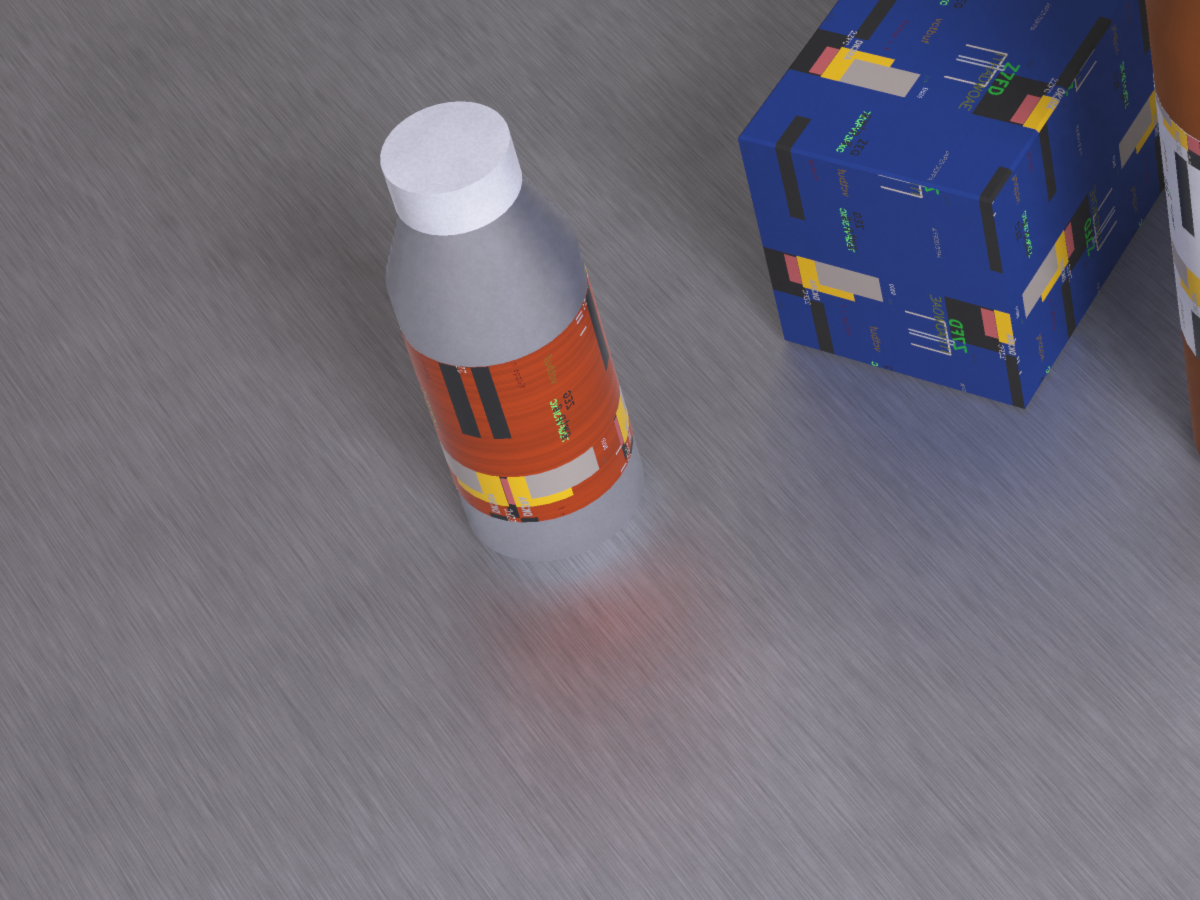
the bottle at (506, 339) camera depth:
0.79 m.
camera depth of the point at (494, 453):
0.81 m.
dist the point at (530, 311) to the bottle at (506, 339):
0.01 m.
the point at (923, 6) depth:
0.84 m.
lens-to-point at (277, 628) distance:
0.85 m.
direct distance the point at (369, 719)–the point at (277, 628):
0.04 m.
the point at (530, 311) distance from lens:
0.78 m.
